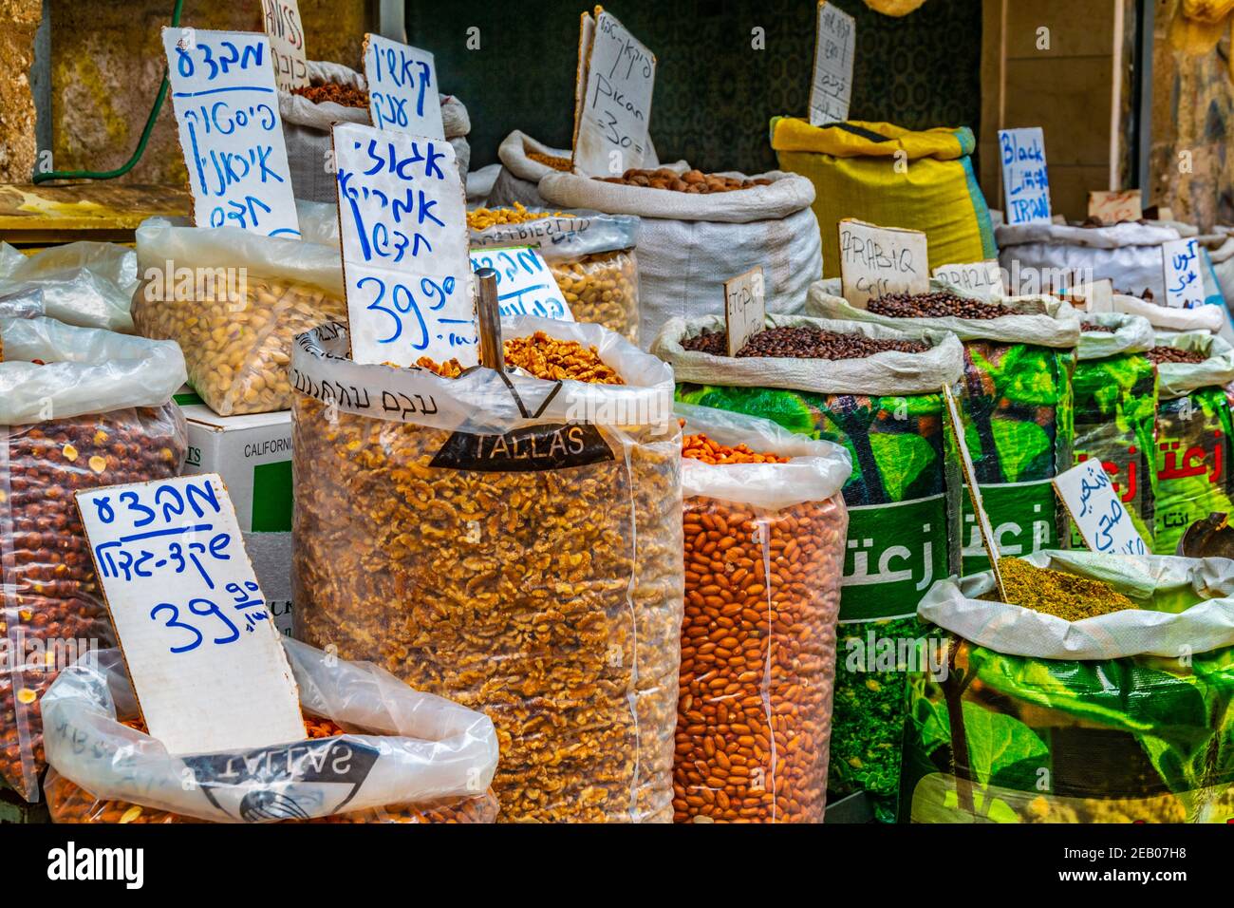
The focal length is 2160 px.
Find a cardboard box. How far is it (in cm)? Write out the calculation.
Position in the image: (252, 489)
Endpoints: (205, 406), (289, 635)
Apparent size = √((289 - 205)² + (635 - 406)²) = 244 px
Physical size ≈ 28.2 cm
Depth = focal length × physical size / apparent size = 2160 × 28.2 / 244 = 249.6 cm
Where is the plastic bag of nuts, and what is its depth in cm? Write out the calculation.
Position in the image: (506, 554)
Endpoints: (340, 328), (662, 821)
Apparent size = √((662 - 340)² + (821 - 328)²) = 589 px
Physical size ≈ 59.9 cm
Depth = focal length × physical size / apparent size = 2160 × 59.9 / 589 = 219.7 cm
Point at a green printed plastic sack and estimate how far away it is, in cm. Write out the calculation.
Position in the image: (874, 501)
Endpoints: (822, 323), (892, 820)
Apparent size = √((892 - 822)² + (820 - 323)²) = 502 px
Physical size ≈ 62.9 cm
Depth = focal length × physical size / apparent size = 2160 × 62.9 / 502 = 270.6 cm
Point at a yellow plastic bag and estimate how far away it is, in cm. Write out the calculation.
Position in the image: (889, 184)
Endpoints: (772, 140), (988, 218)
Apparent size = √((988 - 772)² + (218 - 140)²) = 230 px
Physical size ≈ 42.6 cm
Depth = focal length × physical size / apparent size = 2160 × 42.6 / 230 = 400.1 cm
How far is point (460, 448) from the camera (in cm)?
214.4
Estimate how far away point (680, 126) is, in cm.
518.5
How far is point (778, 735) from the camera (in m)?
2.487
